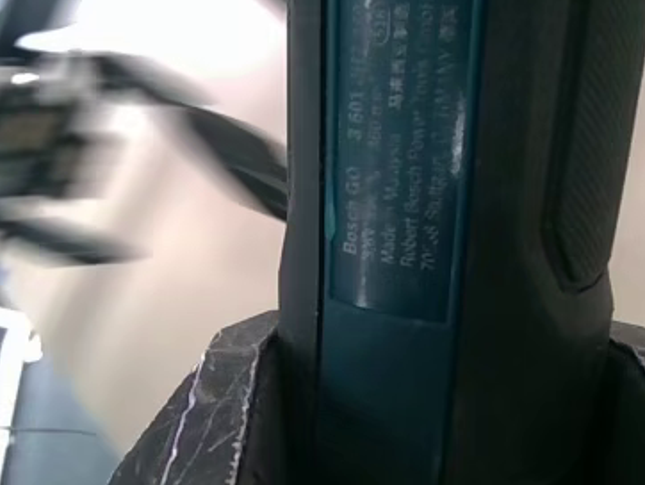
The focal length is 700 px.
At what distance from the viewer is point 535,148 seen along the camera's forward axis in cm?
5.9

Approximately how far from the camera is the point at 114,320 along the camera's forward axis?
0.425 meters

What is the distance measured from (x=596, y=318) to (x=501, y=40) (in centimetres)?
3.0

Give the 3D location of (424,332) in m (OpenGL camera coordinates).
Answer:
(0.010, -0.008, -0.065)

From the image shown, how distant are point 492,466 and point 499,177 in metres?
0.030

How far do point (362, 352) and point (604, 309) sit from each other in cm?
2.5

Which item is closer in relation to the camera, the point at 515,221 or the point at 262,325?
the point at 515,221

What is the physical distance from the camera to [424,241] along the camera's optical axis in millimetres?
63

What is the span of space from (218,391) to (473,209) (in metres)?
0.032

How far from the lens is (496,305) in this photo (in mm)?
63

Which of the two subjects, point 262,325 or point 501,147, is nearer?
point 501,147

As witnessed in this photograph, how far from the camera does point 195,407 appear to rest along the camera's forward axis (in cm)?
7.0

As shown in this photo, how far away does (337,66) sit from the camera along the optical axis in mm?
63

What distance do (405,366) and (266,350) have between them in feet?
0.063

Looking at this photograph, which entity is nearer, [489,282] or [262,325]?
[489,282]

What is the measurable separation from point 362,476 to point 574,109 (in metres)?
0.042

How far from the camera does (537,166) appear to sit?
0.059 meters

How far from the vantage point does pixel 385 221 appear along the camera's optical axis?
64mm

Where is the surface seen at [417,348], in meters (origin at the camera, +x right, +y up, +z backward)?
(0.009, -0.010, -0.065)

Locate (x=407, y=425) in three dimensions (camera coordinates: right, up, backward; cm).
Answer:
(0.8, -1.8, -6.8)

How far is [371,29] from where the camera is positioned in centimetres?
6.1
